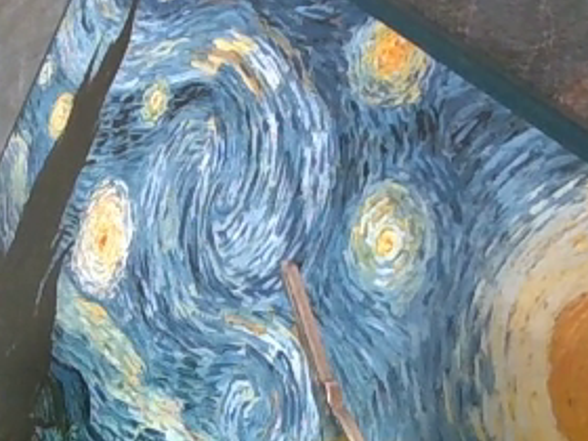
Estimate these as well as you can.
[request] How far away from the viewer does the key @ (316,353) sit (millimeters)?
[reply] 116
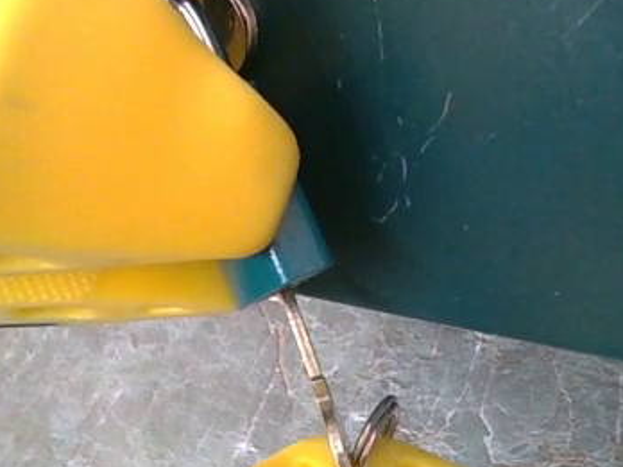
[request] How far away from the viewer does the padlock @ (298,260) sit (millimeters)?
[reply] 83
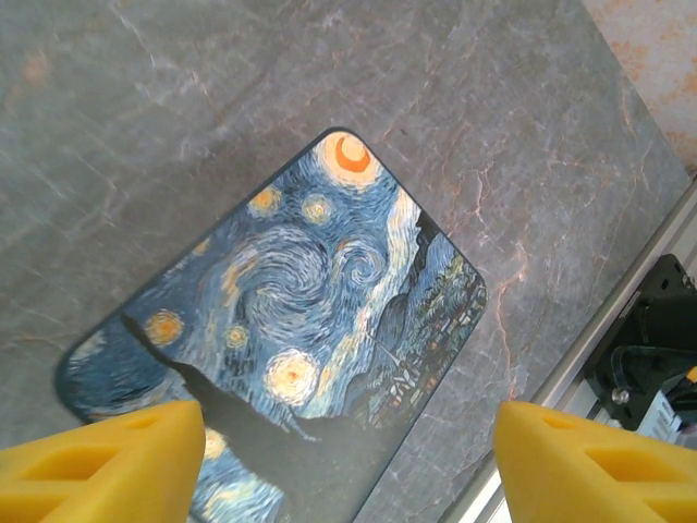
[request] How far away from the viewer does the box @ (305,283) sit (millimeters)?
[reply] 191
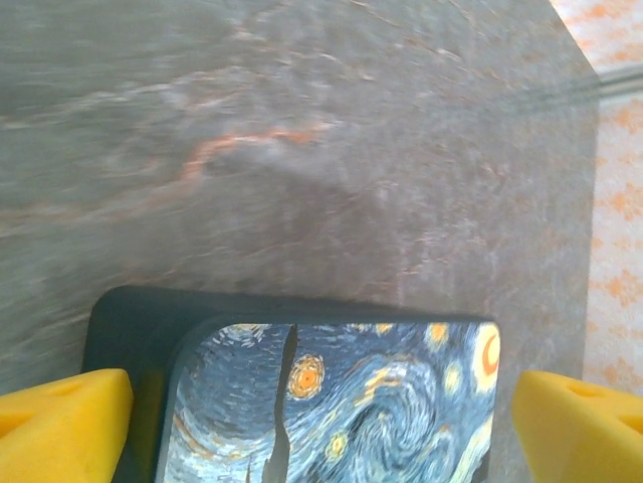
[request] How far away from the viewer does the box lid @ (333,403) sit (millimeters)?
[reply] 115
